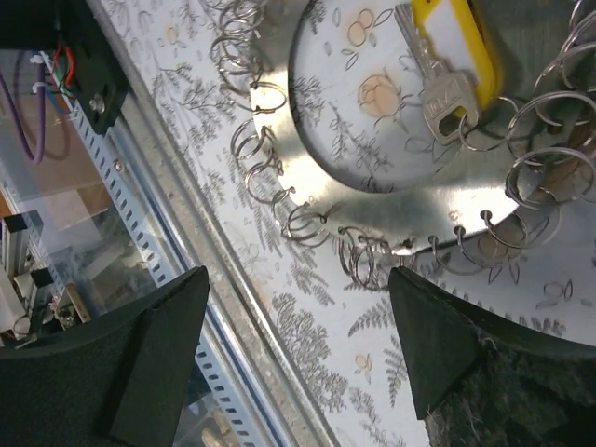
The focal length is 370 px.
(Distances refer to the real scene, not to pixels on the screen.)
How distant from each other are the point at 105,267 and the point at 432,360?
417 mm

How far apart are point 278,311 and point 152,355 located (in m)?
0.142

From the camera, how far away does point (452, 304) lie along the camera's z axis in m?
0.101

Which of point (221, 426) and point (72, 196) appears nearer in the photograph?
point (221, 426)

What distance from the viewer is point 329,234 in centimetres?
18.5

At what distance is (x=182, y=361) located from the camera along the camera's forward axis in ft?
0.384

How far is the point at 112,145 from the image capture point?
1.016ft

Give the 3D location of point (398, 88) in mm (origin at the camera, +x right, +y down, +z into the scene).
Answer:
(37, -53, 139)

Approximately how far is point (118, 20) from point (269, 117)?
15.4 centimetres

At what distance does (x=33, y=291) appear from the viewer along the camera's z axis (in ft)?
1.993

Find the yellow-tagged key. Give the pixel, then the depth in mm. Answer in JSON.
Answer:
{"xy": [456, 47], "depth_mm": 119}

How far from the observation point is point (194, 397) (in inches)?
14.45

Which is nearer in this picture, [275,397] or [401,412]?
[401,412]

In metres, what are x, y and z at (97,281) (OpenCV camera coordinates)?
(-0.258, 0.068, 0.457)

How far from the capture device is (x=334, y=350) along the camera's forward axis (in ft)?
0.688

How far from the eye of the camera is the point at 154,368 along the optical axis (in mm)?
95

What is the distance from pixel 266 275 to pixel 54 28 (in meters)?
0.250

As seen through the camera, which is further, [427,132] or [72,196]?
[72,196]

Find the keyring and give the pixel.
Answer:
(410,209)
